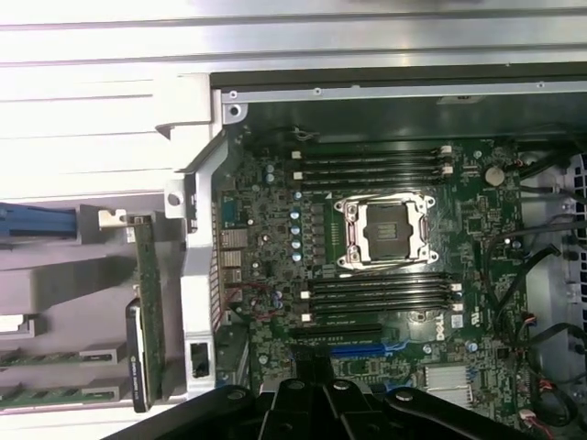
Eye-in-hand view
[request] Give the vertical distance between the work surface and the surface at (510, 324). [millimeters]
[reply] approximately 23 mm
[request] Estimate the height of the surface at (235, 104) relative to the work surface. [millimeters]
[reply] approximately 165 mm
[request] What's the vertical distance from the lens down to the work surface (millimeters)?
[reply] approximately 376 mm
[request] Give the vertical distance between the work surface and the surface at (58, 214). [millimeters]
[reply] approximately 62 mm
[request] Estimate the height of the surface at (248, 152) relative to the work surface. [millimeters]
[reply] approximately 19 mm
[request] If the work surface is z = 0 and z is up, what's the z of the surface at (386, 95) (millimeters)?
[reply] approximately 166 mm
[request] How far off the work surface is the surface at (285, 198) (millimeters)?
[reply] approximately 17 mm
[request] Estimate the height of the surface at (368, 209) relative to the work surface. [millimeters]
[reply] approximately 19 mm
